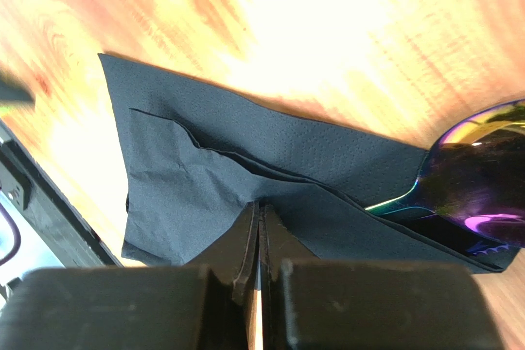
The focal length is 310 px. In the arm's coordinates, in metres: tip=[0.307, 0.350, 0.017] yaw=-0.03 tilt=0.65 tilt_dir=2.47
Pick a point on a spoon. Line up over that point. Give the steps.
Spoon: pixel (495, 181)
Where the gripper would land: (262, 205)
Offset right in the picture ~ 0.082 m
Offset up in the picture ~ 0.044 m
Picture right, in the arm's axes = (cos(yaw), sin(yaw)) = (cos(-0.03), sin(-0.03)) = (1.000, -0.030)
Picture up, in the arm's axes = (-sin(yaw), cos(yaw)) = (0.030, 1.000)
Move = offset right * picture right + offset up * picture up = 0.082 * (1.000, -0.030) + 0.044 * (0.030, 1.000) = (0.083, 0.042) m
Target = tip + move = (0.307, 0.350) + (0.083, 0.042) = (0.390, 0.392) m
Length of the move = sqrt(0.083**2 + 0.042**2) = 0.093 m
Lined up before the move (within 0.02 m)? 0.093 >= 0.02, so no
